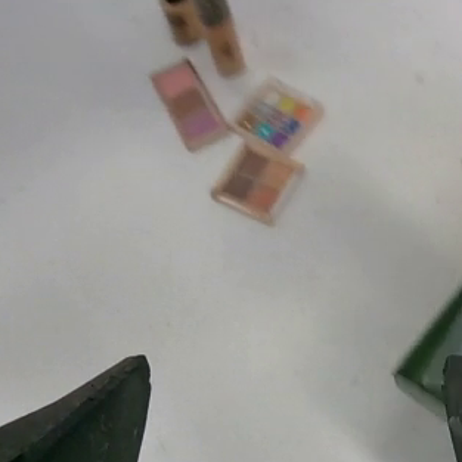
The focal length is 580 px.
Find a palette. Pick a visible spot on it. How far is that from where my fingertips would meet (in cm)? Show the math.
Where the fingertips would meet: pixel (293, 369), depth ≈ 14.9 cm
Palette: pixel (183, 93), depth ≈ 60.0 cm
Ahead = object depth − fingertip depth = 60.0 − 14.9 = 45.1 cm
Right of the fingertips ≈ -11.9 cm
Down from the fingertips ≈ -21.5 cm
Total distance = √(ahead² + right² + down²) = √(45.1² + (-11.9)² + (-21.5)²) = 51.4 cm
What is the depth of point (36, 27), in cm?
66.0
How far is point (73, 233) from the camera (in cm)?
55.5
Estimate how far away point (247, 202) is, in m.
0.547
